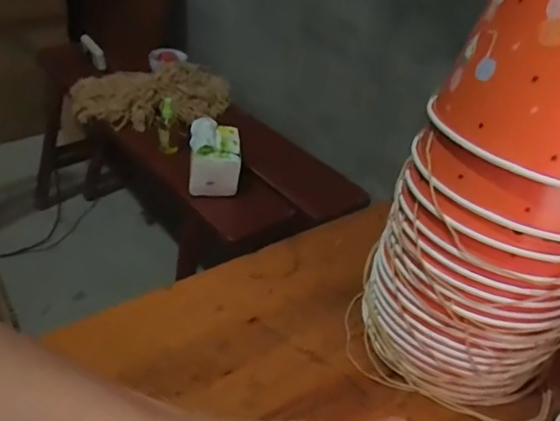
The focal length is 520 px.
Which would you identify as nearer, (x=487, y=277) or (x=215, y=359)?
(x=487, y=277)

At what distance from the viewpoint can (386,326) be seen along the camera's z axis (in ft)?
1.54

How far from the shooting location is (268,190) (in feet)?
3.36

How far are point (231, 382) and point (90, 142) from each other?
1.38 m

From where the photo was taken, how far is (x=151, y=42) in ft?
5.79

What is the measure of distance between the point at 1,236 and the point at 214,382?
121.4cm

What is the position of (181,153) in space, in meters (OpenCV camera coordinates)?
(-0.224, -0.129, 1.157)

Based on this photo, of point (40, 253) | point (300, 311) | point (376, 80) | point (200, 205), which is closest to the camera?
point (300, 311)

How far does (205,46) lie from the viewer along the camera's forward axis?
154.2cm

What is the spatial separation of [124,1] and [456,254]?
1639mm

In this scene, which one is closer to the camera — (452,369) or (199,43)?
(452,369)

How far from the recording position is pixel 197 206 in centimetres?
100.9

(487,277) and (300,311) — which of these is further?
(300,311)

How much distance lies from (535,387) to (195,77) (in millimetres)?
1034

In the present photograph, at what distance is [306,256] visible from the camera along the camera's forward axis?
58.2 centimetres

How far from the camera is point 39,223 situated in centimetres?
148.1

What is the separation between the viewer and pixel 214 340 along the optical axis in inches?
18.79

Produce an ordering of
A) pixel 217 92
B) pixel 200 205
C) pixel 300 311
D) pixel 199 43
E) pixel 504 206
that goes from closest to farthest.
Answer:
pixel 504 206 → pixel 300 311 → pixel 200 205 → pixel 217 92 → pixel 199 43

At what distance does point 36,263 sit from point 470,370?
50.53 inches

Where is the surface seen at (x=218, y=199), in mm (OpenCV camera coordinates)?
(-121, -21, 1012)

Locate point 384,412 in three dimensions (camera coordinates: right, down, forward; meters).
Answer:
(0.087, 0.169, 0.438)

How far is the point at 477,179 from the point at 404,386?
201mm

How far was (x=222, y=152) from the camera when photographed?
0.96m
